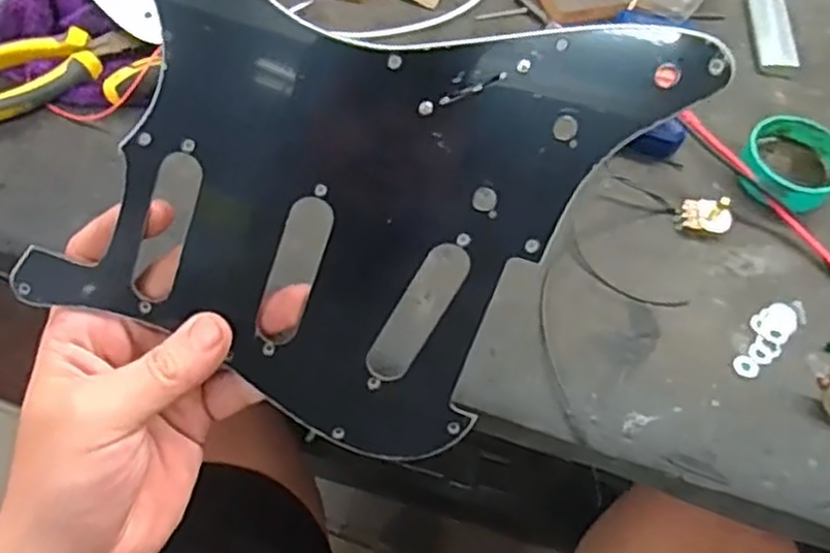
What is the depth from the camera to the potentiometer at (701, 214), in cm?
47.1
